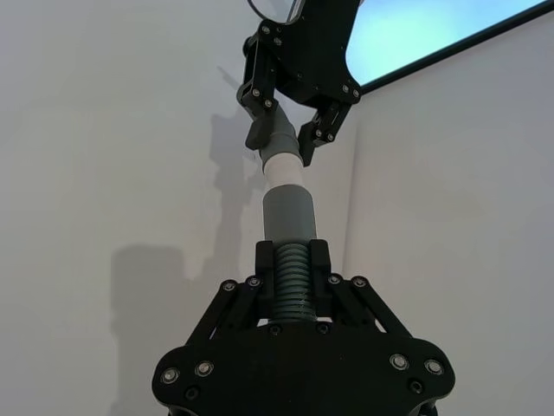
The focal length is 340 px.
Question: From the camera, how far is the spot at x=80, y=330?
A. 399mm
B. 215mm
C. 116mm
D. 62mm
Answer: B

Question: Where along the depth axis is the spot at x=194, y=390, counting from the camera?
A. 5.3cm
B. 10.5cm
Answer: B

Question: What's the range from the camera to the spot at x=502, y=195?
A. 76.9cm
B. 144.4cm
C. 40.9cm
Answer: C

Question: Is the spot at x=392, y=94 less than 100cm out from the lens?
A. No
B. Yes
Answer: B

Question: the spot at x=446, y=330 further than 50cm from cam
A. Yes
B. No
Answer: B

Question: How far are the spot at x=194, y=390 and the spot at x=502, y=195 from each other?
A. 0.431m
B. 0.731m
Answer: A

